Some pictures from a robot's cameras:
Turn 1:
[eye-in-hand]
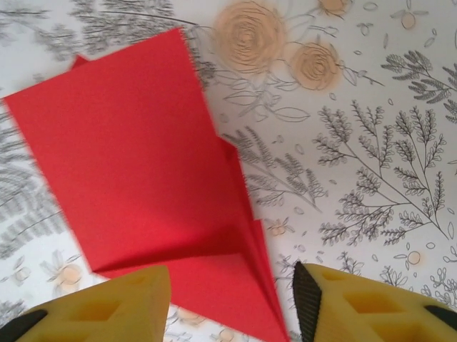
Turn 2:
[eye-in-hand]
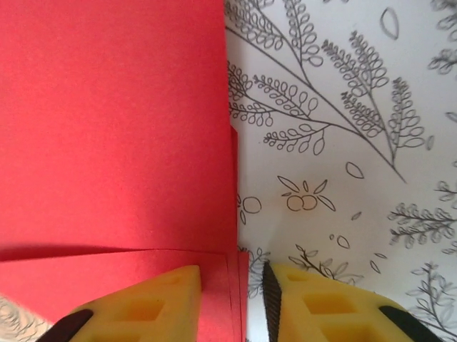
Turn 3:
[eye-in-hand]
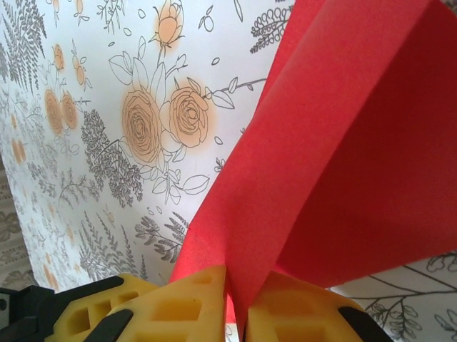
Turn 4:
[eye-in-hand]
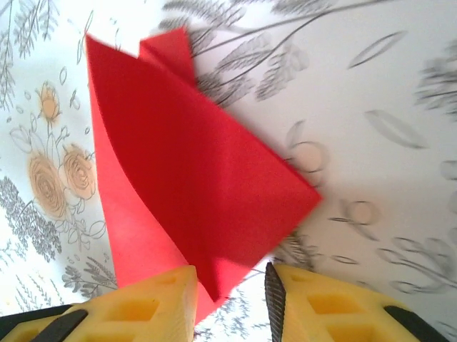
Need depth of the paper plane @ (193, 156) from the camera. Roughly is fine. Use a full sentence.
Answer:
From where the picture was taken, the paper plane @ (193, 156) is about 0.09 m away.
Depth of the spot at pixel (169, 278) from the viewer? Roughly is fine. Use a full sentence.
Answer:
Judging by eye, the spot at pixel (169, 278) is 0.08 m from the camera.
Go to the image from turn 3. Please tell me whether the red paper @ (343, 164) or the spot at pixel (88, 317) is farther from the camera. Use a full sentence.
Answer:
In terms of distance to the camera, between the red paper @ (343, 164) and the spot at pixel (88, 317) the larger belongs to the spot at pixel (88, 317).
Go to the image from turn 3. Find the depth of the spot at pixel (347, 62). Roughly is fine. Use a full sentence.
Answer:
The spot at pixel (347, 62) appears at a camera distance of 0.06 m.
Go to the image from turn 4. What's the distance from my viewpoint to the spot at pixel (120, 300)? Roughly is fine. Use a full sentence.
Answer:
The camera sees the spot at pixel (120, 300) at a depth of 0.07 m.
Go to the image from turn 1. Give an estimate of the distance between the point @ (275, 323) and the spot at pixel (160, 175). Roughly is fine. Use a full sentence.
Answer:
The actual distance between the point @ (275, 323) and the spot at pixel (160, 175) is close to 0.11 m.
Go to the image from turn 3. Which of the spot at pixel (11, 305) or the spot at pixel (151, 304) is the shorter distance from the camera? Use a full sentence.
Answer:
Between the spot at pixel (11, 305) and the spot at pixel (151, 304), the one that comes first in depth is the spot at pixel (151, 304).
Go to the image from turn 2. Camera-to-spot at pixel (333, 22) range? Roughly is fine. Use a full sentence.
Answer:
The image puts the spot at pixel (333, 22) at a depth of 0.07 m.
